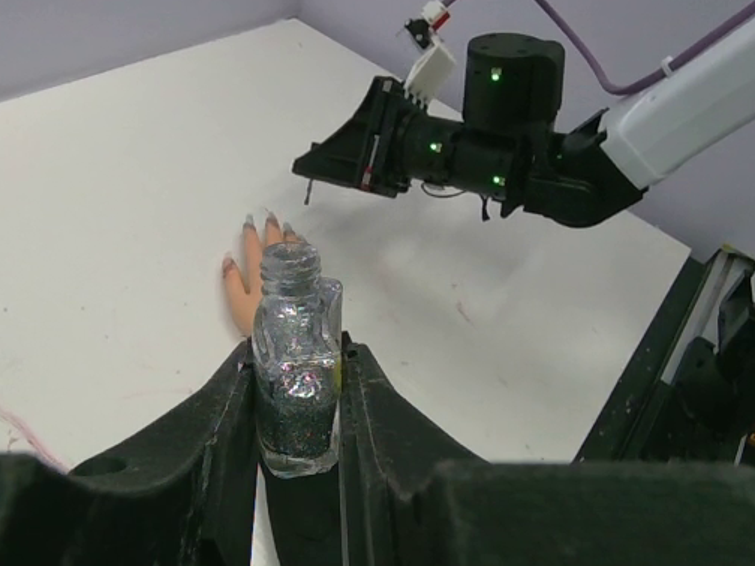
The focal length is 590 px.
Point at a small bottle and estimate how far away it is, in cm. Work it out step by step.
Position in the image: (295, 337)
Edges: (297, 243), (297, 475)
Span in the image = 475 - 243 = 232 px
Physical span ≈ 5.2 cm
Distance = focal length · physical span / span in the image = 590 · 5.2 / 232 = 13.2 cm
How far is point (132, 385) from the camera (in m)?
0.459
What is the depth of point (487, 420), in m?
0.507
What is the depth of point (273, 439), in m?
0.127
